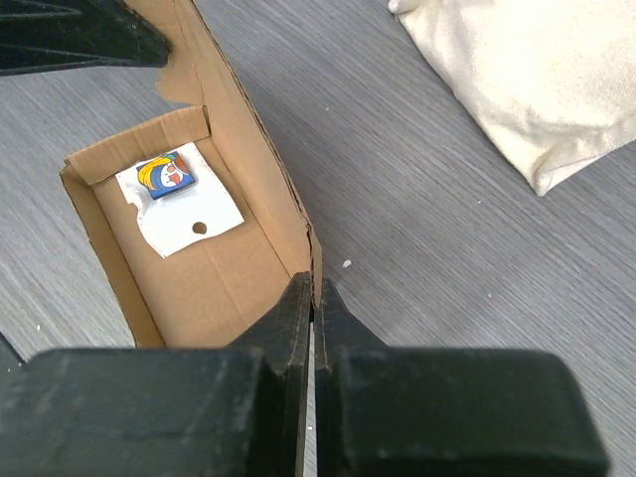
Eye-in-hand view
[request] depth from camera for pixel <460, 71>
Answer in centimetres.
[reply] 20.1 cm
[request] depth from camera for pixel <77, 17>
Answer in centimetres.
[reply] 14.9 cm
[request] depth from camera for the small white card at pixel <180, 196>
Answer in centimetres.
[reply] 21.9 cm
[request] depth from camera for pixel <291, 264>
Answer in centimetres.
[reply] 21.4 cm
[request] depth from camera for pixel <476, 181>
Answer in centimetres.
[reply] 22.4 cm
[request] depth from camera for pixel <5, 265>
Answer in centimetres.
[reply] 25.7 cm
